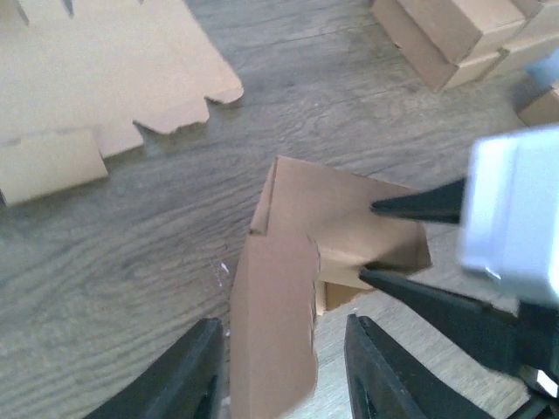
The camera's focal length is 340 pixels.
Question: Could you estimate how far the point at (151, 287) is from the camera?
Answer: 32.5 centimeters

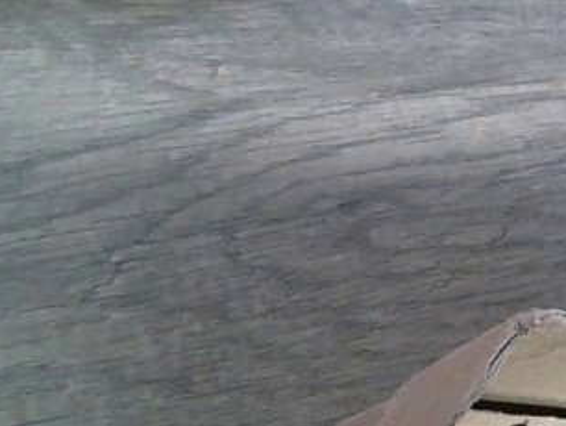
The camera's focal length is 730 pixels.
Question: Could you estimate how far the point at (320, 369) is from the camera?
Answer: 21.5 centimeters

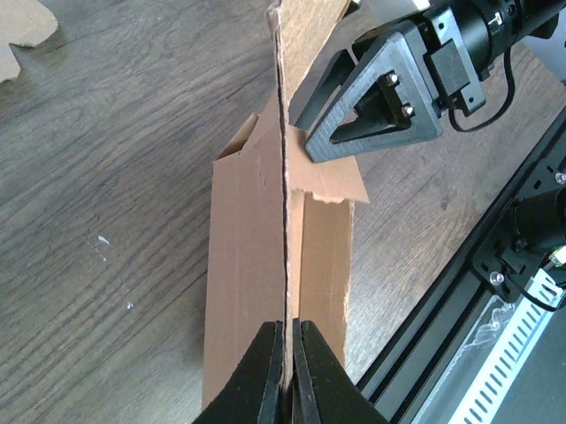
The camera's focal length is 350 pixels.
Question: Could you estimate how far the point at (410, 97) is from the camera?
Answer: 19.9 centimeters

